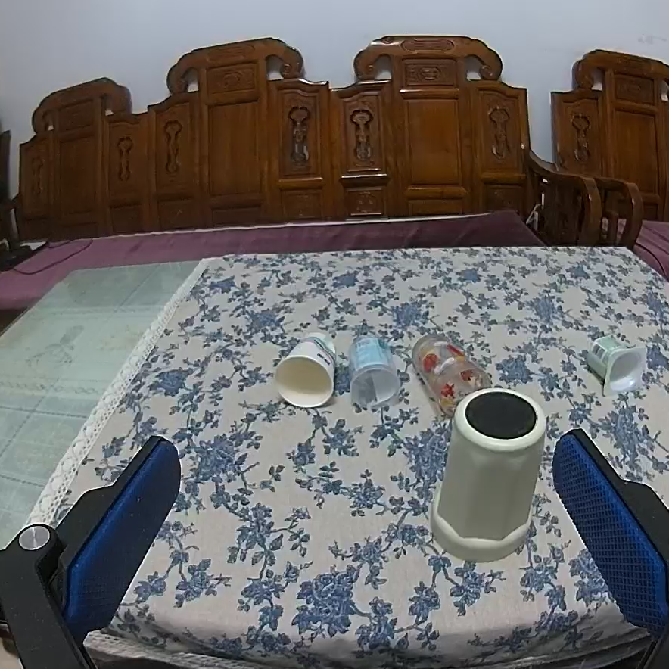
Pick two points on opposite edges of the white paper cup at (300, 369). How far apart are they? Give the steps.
Real size ≈ 6.6 cm
Edges: (278, 367), (334, 372)
Size in the image = √((334 - 278)² + (372 - 367)²) = 56 px
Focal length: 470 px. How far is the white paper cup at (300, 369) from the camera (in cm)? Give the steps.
Distance = focal length · real size / size in the image = 470 · 6.6 / 56 = 55.4 cm
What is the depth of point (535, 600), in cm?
30.4
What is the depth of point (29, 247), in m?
1.525
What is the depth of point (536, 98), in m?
1.516
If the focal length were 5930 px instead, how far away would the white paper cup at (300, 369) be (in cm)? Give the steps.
Distance = focal length · real size / size in the image = 5930 · 6.6 / 56 = 698.9 cm
